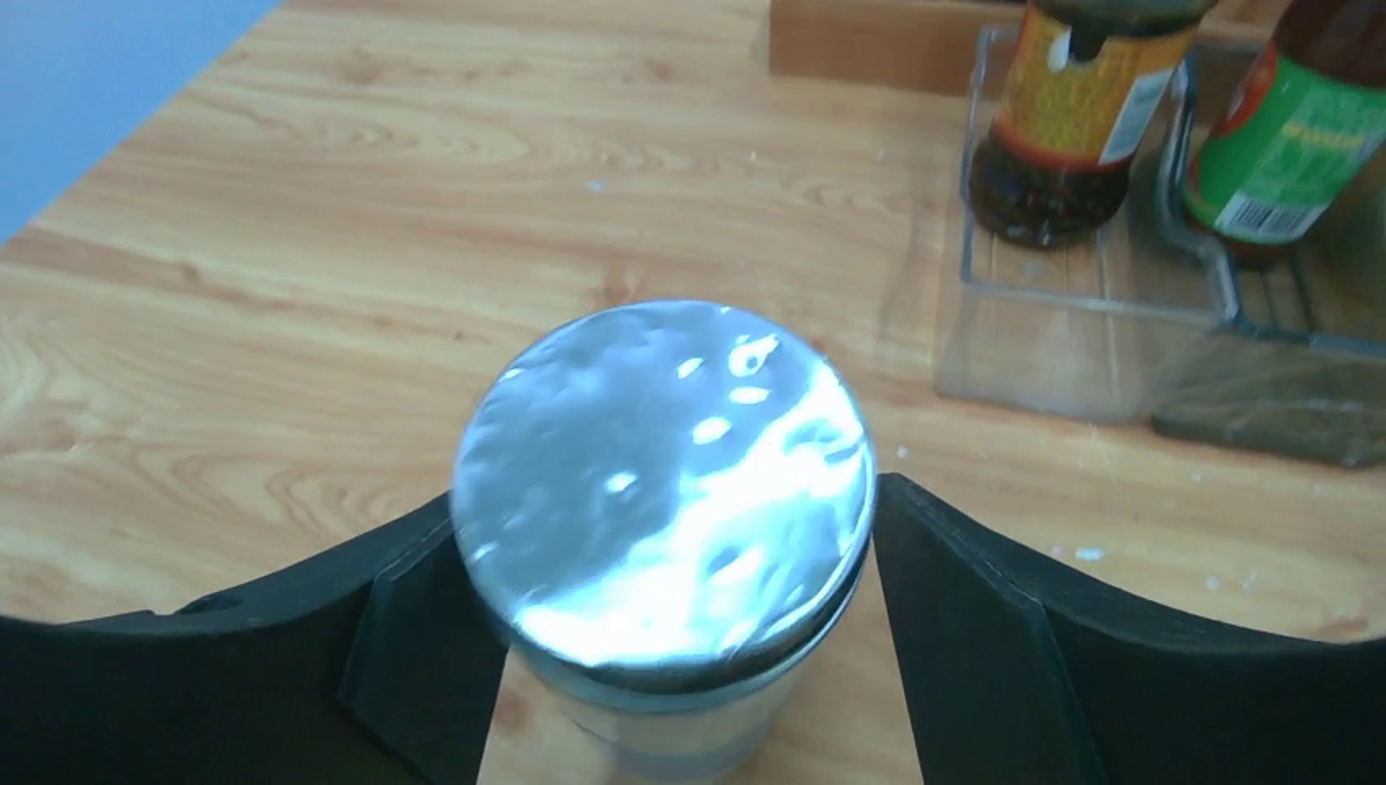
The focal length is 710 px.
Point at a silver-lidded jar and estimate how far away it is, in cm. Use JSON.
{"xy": [666, 466], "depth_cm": 9.1}
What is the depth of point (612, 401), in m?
0.10
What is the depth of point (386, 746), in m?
0.09
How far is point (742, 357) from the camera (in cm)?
10.1
